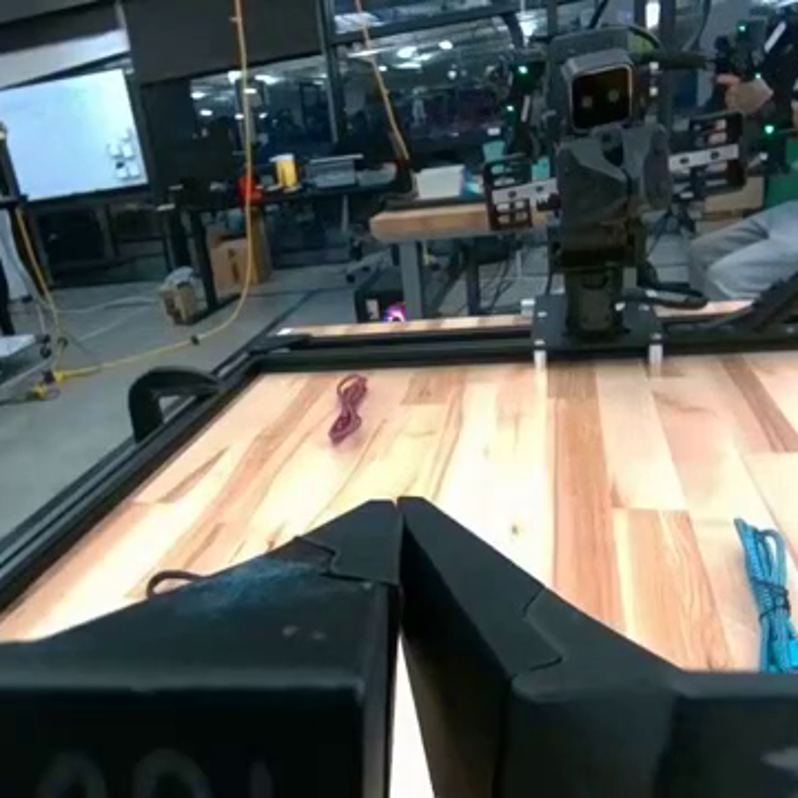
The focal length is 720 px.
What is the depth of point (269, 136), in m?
4.33
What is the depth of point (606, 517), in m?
0.45
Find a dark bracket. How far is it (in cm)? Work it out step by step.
Position in the image: (171, 380)
Edge pixels: (131, 414), (201, 370)
Span in pixels = √((201 - 131)² + (414 - 370)²) = 83 px
Real span ≈ 8.6 cm
Distance from the camera = focal length · real span / span in pixels = 720 · 8.6 / 83 = 74.6 cm
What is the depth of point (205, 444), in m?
0.66
